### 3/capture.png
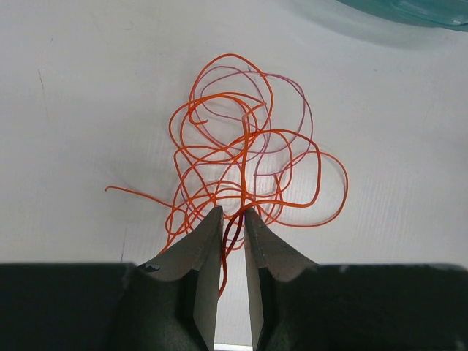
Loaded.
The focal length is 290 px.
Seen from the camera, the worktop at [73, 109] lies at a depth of 0.250 meters.
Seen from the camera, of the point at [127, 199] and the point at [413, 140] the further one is the point at [413, 140].
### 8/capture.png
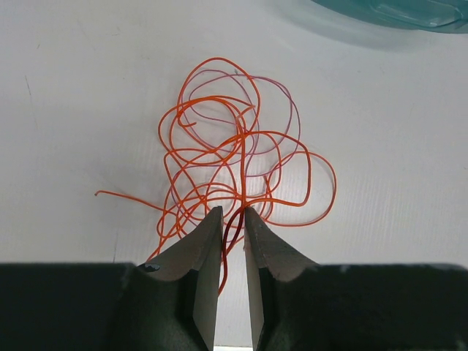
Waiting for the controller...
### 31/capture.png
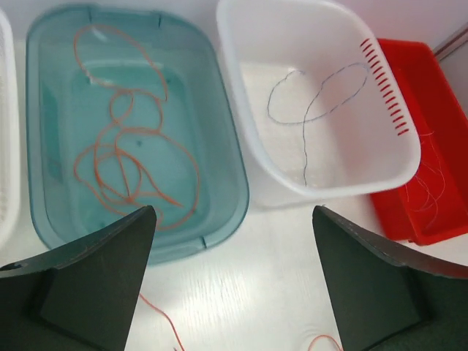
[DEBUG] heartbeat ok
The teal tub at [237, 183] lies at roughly 0.388 meters from the camera.
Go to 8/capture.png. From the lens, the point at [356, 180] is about 0.309 meters away.
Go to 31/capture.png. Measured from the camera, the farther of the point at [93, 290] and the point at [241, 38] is the point at [241, 38].
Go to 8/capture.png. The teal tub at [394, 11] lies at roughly 0.230 meters from the camera.
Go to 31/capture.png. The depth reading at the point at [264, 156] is 0.334 meters.
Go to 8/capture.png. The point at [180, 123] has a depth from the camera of 0.270 meters.
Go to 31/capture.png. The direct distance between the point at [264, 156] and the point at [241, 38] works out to 0.279 meters.
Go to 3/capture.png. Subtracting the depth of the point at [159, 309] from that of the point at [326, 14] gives 0.242 meters.
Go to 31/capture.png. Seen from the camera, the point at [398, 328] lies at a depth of 0.071 meters.
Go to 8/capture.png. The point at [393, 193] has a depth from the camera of 0.319 meters.
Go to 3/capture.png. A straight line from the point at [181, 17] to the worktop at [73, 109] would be 0.129 meters long.
